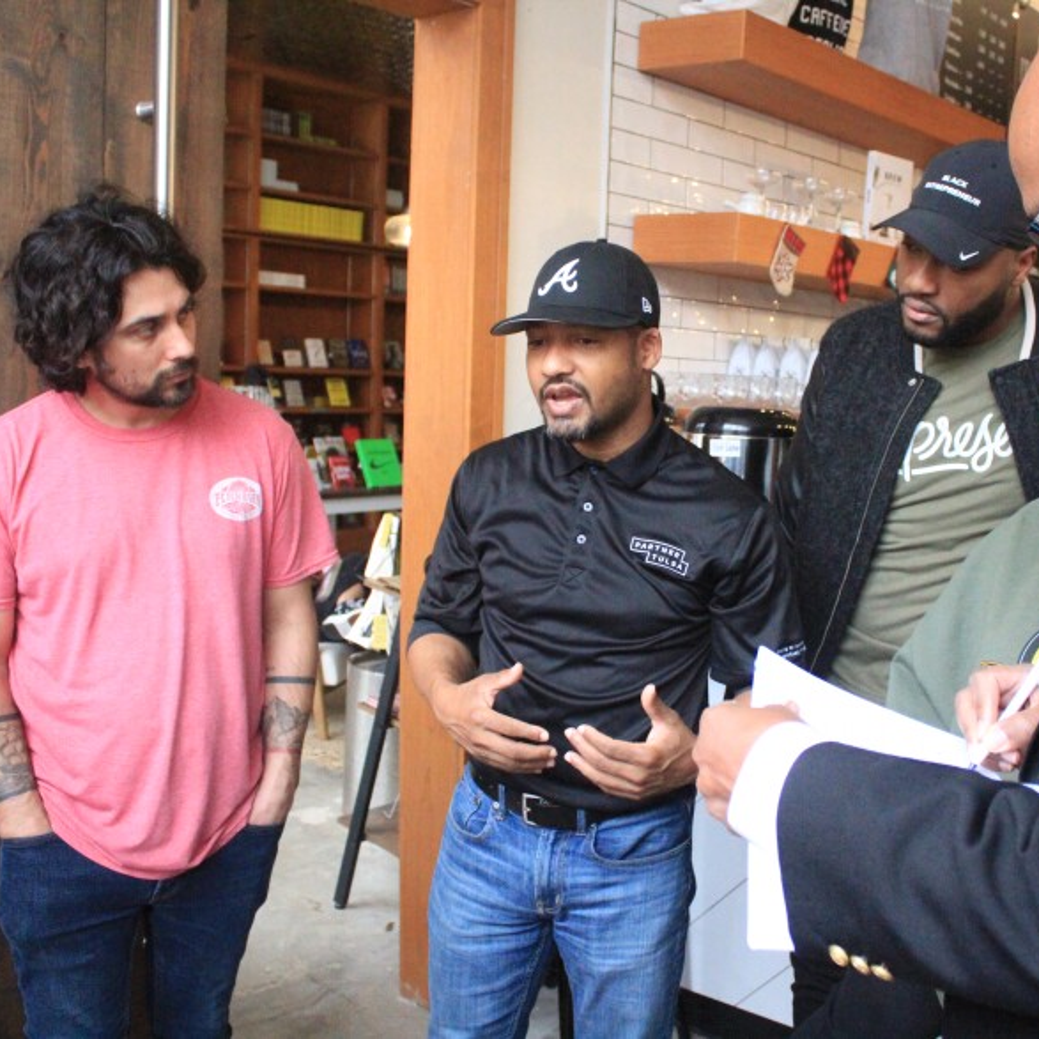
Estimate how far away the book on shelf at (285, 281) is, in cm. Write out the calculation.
Edge pixels: (258, 278), (306, 282)
Real size: about 36.2 cm
Size in the image = sqrt((306 - 258)^2 + (282 - 278)^2) = 48 px
Focal length: about 1160 px
Depth = focal length * real size / size in the image = 1160 * 36.2 / 48 = 874.8 cm
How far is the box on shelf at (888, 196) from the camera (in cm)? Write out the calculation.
Edge pixels: (895, 156), (871, 238)
Real size: about 31.2 cm
Size in the image = sqrt((895 - 871)^2 + (238 - 156)^2) = 85 px
Depth = focal length * real size / size in the image = 1160 * 31.2 / 85 = 425.8 cm
